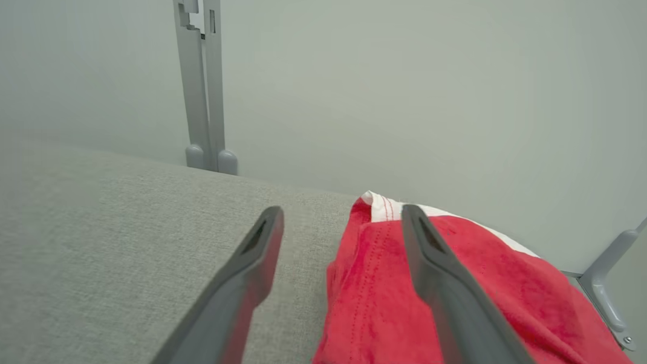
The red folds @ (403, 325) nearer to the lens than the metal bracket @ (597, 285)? yes
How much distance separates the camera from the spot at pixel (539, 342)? 16.0 centimetres
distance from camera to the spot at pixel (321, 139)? 61.7 centimetres
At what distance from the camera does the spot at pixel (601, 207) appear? 62.1 centimetres
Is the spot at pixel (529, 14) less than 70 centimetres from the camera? yes
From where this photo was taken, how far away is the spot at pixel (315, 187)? 67.8 centimetres
